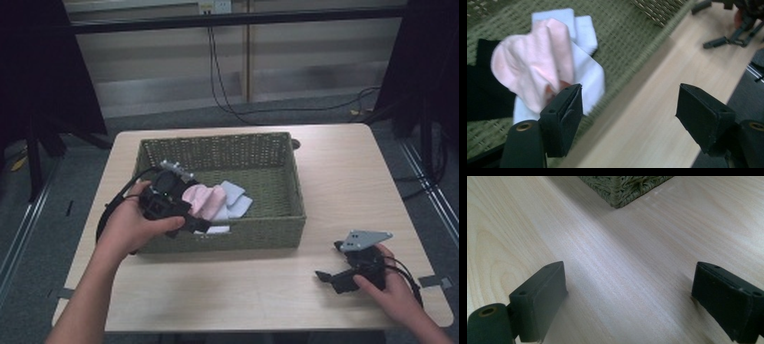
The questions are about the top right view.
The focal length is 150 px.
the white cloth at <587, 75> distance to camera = 23.7 cm.
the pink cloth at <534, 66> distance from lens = 17.6 cm.
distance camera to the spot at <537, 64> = 17.9 cm.
